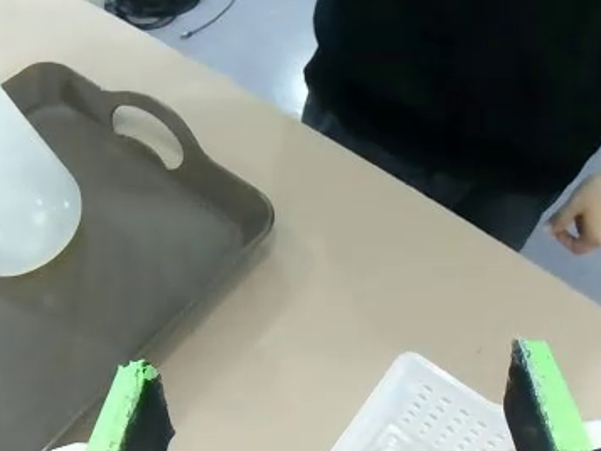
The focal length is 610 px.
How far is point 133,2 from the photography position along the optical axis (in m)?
2.002

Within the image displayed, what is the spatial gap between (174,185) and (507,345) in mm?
276

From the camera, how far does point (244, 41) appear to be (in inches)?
75.75

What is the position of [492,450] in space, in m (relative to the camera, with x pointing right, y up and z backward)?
(0.109, -0.129, -0.324)

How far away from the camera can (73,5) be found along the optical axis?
611 millimetres

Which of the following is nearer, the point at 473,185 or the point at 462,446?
the point at 462,446

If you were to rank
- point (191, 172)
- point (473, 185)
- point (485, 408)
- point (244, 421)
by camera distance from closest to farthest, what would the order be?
point (485, 408)
point (244, 421)
point (191, 172)
point (473, 185)

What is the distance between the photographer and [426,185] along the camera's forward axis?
2.228 ft

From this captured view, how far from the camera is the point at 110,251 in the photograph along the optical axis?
42.9 cm

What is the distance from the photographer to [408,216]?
0.470 m

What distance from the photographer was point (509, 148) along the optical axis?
0.565 m

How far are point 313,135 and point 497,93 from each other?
0.166 m

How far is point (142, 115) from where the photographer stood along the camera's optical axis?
1.636 ft

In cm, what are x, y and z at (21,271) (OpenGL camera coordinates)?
(-19.5, -3.2, -39.6)

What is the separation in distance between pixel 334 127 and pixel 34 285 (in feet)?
1.234

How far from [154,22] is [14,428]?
182.8 centimetres

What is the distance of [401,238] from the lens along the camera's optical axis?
18.03 inches

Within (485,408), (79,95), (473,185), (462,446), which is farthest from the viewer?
(473,185)

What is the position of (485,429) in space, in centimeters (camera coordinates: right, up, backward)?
(10.1, -11.2, -31.2)

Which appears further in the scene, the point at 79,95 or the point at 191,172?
the point at 79,95

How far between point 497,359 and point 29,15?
0.576 meters

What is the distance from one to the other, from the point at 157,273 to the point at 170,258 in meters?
0.015

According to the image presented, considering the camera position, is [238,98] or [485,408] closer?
[485,408]
